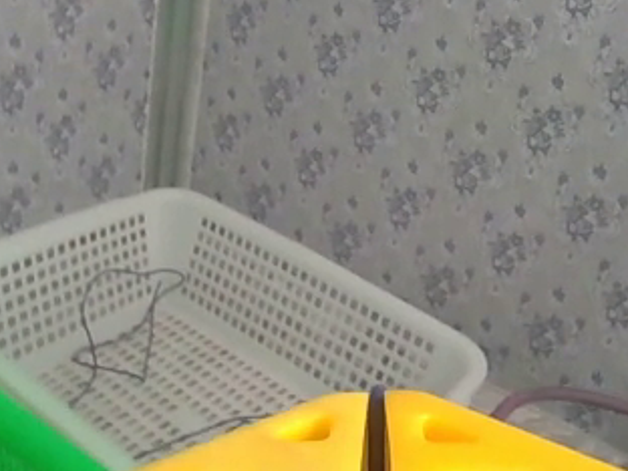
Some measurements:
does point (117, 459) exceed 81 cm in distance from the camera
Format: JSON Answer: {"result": false}
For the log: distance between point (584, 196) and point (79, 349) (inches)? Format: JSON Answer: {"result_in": 17.8}
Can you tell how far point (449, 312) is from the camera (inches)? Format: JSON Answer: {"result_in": 32.1}
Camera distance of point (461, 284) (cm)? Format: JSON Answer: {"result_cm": 79.7}
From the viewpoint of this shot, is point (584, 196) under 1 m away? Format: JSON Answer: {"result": true}
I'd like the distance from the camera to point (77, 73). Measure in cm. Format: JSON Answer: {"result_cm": 79.9}
